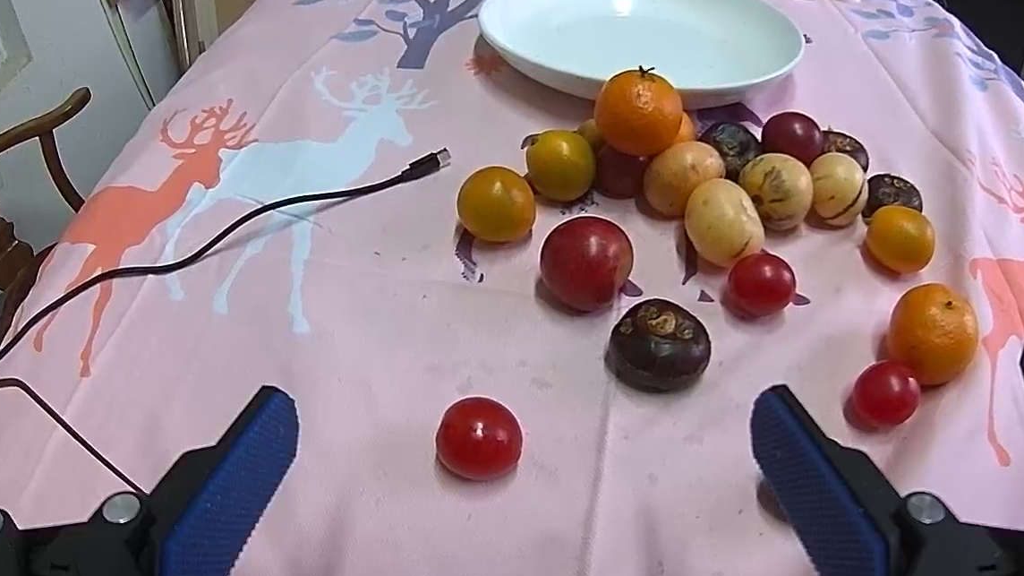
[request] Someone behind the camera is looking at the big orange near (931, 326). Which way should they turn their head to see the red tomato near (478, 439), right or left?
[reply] Left.
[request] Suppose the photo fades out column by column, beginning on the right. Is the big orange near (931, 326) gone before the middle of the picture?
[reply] Yes.
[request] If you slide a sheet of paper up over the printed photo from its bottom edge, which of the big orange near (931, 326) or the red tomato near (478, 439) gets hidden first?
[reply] The red tomato.
